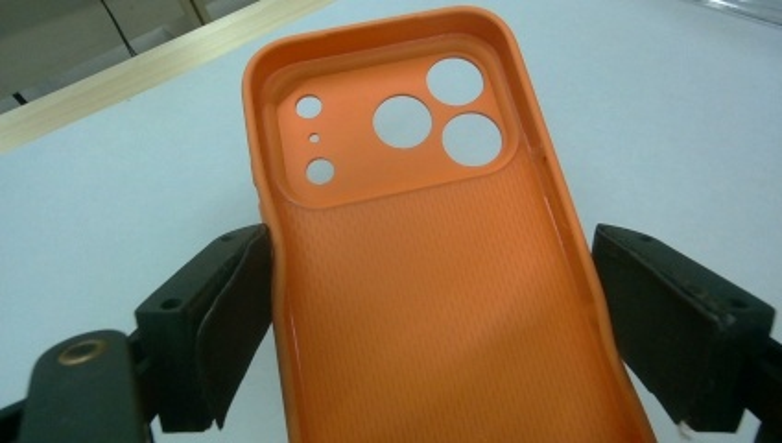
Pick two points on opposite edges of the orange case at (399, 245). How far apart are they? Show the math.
Actual size ≈ 6.4 cm
Edges: (276, 262), (576, 221)
Size in the image = √((576 - 276)² + (262 - 221)²) = 303 px
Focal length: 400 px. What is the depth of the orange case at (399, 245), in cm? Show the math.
Distance = focal length · actual size / size in the image = 400 · 6.4 / 303 = 8.4 cm
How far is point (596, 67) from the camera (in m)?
0.25
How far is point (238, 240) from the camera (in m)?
0.08
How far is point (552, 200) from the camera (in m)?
0.09
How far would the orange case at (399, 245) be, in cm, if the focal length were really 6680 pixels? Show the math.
Distance = focal length · actual size / size in the image = 6680 · 6.4 / 303 = 141.1 cm
